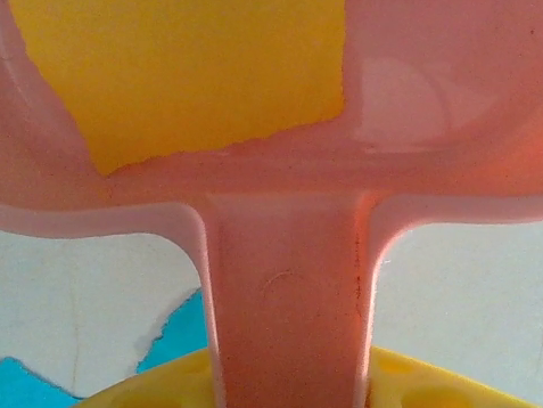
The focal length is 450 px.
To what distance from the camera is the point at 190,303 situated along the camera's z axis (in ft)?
0.433

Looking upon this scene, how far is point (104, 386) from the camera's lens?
0.143 metres

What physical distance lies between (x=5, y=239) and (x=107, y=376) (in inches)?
2.05

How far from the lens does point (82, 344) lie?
13.6cm

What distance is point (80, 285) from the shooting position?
12.9 cm

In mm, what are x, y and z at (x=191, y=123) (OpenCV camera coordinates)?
(-16, -16, 91)

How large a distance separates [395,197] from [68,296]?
0.105 m

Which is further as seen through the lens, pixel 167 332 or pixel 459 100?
pixel 167 332

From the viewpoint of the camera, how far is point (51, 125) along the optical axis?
0.092 metres

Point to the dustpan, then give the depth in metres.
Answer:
(289,307), 0.065 metres

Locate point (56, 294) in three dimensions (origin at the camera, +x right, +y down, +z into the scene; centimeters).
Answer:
(-6.1, 2.6, 12.9)

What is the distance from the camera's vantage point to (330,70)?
0.088 m

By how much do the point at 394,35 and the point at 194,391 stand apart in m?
0.077

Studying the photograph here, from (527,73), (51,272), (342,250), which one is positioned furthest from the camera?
(51,272)

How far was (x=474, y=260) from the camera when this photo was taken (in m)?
0.130

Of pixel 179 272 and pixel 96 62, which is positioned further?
pixel 179 272

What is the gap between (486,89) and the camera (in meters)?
0.089

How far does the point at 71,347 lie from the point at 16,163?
7.9 centimetres
